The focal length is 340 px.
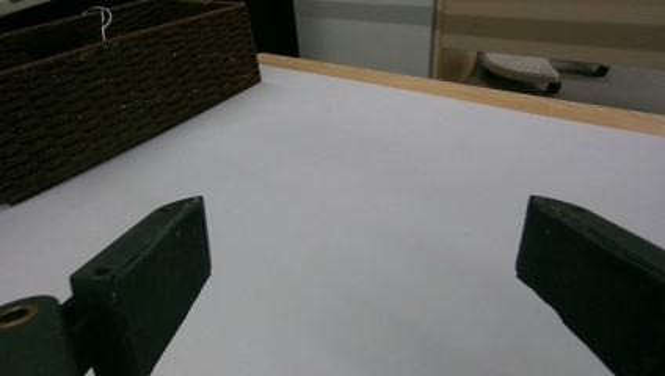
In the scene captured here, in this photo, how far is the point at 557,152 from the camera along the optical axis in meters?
0.34

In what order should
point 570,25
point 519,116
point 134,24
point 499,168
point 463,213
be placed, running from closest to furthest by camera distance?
point 463,213, point 499,168, point 519,116, point 134,24, point 570,25

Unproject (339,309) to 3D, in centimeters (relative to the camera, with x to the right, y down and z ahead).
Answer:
(0.5, 8.2, 22.8)

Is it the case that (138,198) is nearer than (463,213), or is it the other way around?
(463,213)

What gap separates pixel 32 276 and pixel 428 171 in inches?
14.10

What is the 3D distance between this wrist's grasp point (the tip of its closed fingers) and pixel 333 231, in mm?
176

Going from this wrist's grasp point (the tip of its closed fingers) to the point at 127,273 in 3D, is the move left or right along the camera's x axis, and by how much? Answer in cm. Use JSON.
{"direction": "left", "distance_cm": 4.5}

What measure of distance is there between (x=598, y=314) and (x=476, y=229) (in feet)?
0.69

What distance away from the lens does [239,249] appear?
11.00 inches

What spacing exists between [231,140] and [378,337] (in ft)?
1.00

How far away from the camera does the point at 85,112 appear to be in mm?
381

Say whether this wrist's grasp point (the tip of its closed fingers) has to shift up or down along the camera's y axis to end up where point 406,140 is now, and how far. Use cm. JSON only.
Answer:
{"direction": "up", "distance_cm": 6.0}

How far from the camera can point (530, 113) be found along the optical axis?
0.40m

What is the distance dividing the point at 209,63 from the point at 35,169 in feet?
0.80

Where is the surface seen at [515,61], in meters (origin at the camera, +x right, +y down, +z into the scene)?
(0.951, -0.654, 1.759)

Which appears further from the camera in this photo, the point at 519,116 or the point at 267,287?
the point at 519,116

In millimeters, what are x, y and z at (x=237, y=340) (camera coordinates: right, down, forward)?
(-60, 98, 218)

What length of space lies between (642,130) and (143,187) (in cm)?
55.6

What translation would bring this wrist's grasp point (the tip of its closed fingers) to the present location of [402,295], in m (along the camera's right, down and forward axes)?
(0.039, 0.067, 0.119)

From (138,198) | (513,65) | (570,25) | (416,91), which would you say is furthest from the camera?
(513,65)

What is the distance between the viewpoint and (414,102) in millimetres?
452

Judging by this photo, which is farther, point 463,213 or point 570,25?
point 570,25

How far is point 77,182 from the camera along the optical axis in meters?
0.39

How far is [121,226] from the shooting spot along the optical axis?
318mm

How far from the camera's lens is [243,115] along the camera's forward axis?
476 millimetres

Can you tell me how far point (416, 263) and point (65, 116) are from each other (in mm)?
395

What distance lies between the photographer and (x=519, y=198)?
293mm
